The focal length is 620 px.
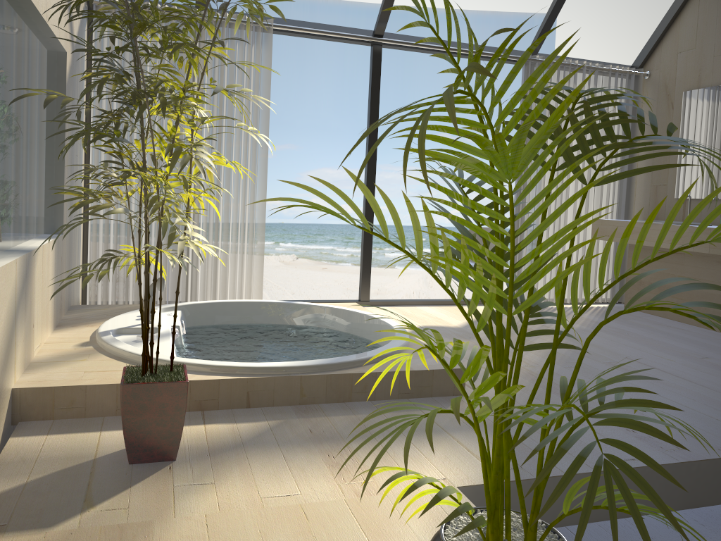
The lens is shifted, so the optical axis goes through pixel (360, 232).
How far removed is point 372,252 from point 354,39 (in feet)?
35.9

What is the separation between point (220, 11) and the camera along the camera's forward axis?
448 cm

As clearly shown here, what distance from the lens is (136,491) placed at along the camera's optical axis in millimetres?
1786

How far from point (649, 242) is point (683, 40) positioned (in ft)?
5.82

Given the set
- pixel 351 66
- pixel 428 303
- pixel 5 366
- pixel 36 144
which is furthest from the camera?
pixel 351 66

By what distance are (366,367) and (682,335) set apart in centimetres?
280

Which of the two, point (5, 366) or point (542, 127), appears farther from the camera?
point (5, 366)

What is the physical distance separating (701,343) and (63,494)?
3.94 meters

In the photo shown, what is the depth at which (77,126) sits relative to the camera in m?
3.84

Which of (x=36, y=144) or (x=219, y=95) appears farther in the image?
(x=219, y=95)

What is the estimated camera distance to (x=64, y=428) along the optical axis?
2.21 m

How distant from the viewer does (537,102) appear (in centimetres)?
132

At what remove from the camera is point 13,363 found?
225 cm

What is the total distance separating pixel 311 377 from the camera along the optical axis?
2.58 meters

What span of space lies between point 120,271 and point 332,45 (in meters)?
11.8

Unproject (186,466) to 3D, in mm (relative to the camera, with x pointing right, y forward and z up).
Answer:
(-546, 1959, -734)

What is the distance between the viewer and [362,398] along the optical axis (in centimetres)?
266

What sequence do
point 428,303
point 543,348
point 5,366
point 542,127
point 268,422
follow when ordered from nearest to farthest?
point 542,127, point 543,348, point 5,366, point 268,422, point 428,303

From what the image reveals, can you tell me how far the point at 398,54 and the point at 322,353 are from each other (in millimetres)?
12988

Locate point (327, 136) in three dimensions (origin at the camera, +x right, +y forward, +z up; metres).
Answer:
(-0.80, 15.16, 2.35)

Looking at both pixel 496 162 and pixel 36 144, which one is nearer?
pixel 496 162

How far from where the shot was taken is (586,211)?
5.40 metres

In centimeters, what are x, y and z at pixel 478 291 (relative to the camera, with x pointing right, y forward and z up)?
(20, 107, -10)
